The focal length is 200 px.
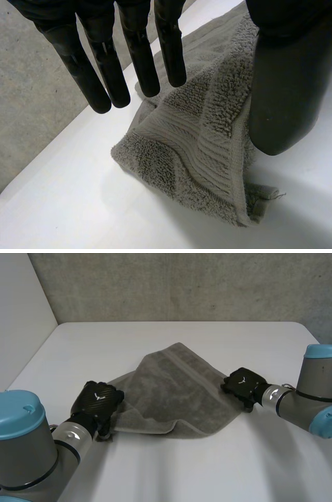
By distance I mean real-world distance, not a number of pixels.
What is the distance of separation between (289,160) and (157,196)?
4.98 inches

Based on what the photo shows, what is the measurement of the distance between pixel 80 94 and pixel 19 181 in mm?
313

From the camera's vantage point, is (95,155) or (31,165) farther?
(31,165)

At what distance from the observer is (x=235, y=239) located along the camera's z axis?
139 millimetres

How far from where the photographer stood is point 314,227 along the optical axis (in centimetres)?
12.0

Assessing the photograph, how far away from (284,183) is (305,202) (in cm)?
1.7

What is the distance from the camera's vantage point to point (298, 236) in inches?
4.77

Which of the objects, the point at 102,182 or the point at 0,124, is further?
the point at 0,124

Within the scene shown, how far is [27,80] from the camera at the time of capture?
23.57 inches

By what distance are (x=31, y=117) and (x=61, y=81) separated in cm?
14.6

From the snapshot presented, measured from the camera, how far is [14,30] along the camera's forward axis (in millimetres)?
556

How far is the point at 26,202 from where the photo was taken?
16.86 inches

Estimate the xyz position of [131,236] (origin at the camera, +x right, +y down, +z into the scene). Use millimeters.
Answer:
(-33, 107, 196)

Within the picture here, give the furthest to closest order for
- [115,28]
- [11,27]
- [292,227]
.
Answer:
1. [115,28]
2. [11,27]
3. [292,227]

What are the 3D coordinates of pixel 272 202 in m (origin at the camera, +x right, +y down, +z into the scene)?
(0.074, 0.053, 0.141)

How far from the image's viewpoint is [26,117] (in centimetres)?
62.0

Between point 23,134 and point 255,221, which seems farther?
point 23,134

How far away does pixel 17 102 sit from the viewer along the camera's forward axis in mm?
599

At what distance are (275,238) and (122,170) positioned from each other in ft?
0.664

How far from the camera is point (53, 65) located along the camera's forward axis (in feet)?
2.042

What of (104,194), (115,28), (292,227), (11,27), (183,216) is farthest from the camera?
(115,28)

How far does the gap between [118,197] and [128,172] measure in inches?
1.35

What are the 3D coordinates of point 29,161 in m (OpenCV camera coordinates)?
(-0.440, 0.114, 0.651)
